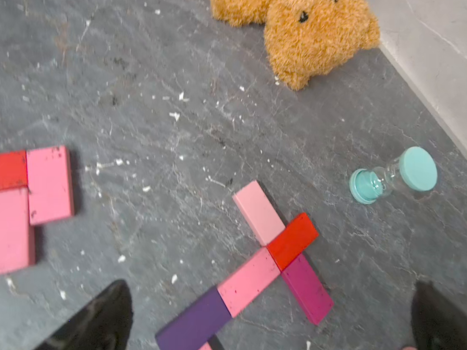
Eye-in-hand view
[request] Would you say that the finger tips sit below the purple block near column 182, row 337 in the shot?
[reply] no
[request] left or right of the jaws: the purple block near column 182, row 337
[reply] left
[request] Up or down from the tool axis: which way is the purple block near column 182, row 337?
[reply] down
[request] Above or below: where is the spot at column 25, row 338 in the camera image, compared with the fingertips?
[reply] below
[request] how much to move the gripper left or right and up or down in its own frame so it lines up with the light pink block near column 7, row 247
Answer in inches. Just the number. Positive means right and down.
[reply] [-8.4, 3.5]
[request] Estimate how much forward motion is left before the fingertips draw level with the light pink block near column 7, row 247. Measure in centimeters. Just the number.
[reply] 10.0
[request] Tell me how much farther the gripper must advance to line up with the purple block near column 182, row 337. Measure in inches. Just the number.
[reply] 3.3
